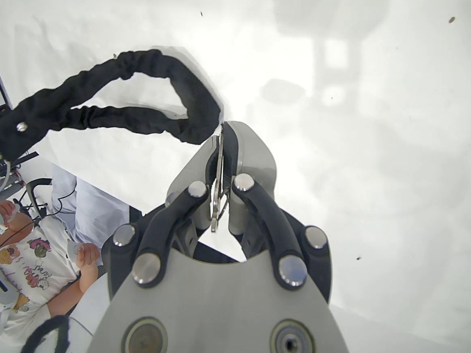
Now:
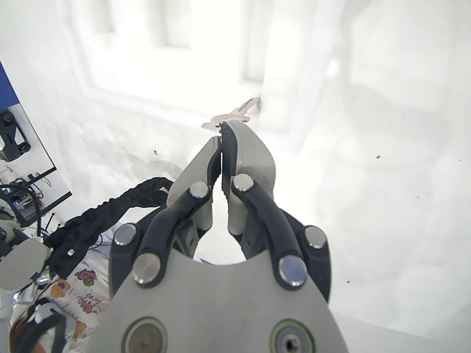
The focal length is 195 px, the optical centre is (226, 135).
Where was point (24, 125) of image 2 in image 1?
[7, 86]
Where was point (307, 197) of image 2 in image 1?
[322, 120]
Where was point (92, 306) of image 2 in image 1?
[39, 280]
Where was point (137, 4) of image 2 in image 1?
out of view
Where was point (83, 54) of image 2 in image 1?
out of view
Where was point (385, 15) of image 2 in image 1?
out of view
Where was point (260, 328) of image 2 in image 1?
on the gripper
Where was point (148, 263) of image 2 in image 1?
on the gripper
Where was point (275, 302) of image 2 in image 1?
on the gripper
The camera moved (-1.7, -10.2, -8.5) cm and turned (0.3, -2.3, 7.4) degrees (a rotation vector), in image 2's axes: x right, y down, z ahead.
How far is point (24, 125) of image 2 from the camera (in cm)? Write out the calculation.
In image 1: (7, 86)
Lens distortion: too large to triangulate
Depth by eye: about 228.3 cm
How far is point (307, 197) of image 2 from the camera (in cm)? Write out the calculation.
In image 1: (322, 120)
Lens distortion: small
With the camera's turn undone = (322, 120) rotated by (-0.3, 2.3, -7.4) degrees = (329, 108)
Parallax in y = 108 - 197 = -89 px
Pixels from centre = 108 - 135 = -27 px
Depth = (focal length * move down - pixels from centre * move ahead) / parallax = (195 * (-10.2) - (-27) * (-8.5)) / (-89) = (-1989 - 229.5) / (-89) = -2218.5 / (-89) = 24.9 cm
